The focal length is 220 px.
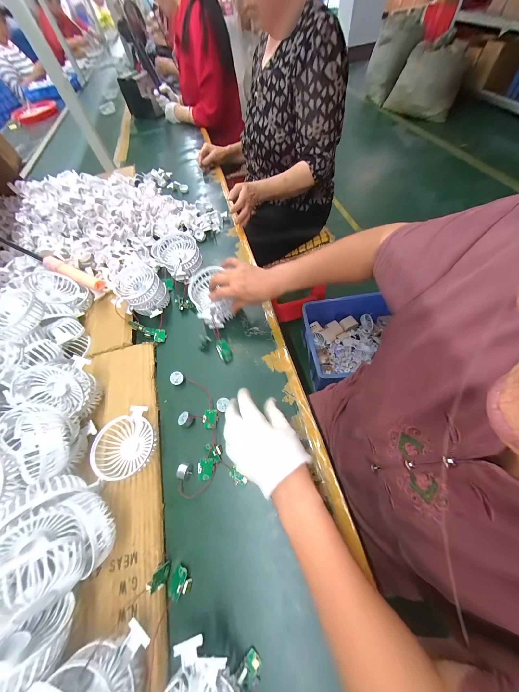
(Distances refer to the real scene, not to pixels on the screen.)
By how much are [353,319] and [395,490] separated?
111.0cm

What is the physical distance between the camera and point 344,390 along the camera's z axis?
49.8cm

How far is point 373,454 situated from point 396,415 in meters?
0.07

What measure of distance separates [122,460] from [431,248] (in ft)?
1.69

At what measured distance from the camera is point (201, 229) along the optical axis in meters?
0.63

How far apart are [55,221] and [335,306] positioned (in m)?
1.15

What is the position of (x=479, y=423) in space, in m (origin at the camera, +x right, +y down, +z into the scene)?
(0.177, 0.062, 0.181)

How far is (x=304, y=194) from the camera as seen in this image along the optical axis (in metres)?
0.71

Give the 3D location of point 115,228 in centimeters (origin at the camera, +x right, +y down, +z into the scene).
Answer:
(-37.8, -30.7, 58.8)

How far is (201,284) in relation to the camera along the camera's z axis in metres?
0.47

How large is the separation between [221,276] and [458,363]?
344 millimetres

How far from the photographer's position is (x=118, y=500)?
323mm

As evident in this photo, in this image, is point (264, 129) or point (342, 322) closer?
point (264, 129)

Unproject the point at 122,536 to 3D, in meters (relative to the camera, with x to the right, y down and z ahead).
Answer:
(-0.184, 0.256, 0.302)

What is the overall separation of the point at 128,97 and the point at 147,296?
1.55 meters

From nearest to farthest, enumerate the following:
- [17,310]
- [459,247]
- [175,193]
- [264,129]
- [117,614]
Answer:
[459,247] < [117,614] < [17,310] < [264,129] < [175,193]

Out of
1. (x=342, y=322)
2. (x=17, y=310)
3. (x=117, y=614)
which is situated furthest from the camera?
(x=342, y=322)

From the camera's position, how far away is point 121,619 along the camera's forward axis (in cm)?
26.0

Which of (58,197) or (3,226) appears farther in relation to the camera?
(3,226)

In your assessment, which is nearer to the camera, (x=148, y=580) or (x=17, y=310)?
(x=148, y=580)

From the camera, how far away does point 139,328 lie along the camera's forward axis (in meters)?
0.47

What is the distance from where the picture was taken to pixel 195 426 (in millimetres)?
377

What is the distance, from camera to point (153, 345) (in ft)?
1.51
